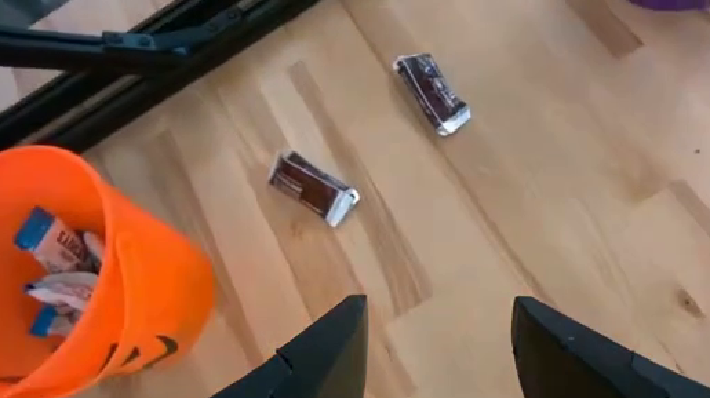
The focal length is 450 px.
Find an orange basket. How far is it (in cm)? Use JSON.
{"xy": [137, 331], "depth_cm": 25.7}
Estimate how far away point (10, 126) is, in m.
0.414
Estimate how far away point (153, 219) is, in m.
0.299
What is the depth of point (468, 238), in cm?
31.1
